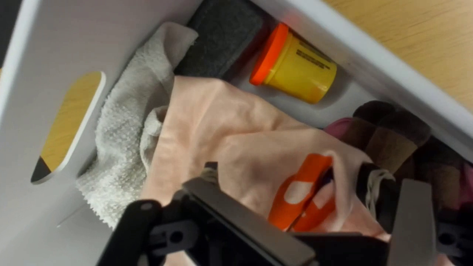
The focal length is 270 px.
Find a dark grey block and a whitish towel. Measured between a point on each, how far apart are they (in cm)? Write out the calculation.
Dark grey block: pixel (225, 36), depth: about 20.5 cm
Whitish towel: pixel (122, 122), depth: about 20.1 cm
Gap in the image plane: about 10.0 cm
Depth gap = 20.5 - 20.1 = 0.4 cm
Straight-line distance = sqrt(gap in the image plane^2 + depth gap^2) = sqrt(10.0^2 + 0.4^2) = 10.0 cm
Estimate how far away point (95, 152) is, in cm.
23.9
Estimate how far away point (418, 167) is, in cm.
20.5
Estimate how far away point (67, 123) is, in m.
0.317
